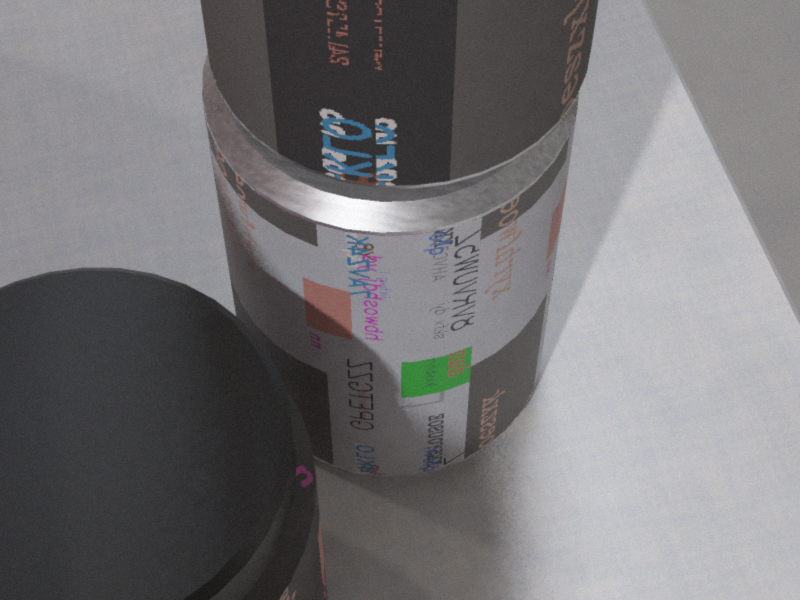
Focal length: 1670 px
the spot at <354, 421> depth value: 37.3 centimeters
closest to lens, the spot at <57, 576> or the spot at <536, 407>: the spot at <57, 576>
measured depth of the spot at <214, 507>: 29.0 centimeters
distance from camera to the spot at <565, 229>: 43.8 centimeters
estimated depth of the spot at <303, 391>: 37.1 centimeters
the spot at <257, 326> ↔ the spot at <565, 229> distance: 10.7 centimeters
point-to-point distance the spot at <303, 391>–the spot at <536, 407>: 6.7 centimeters
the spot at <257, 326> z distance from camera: 36.4 centimeters
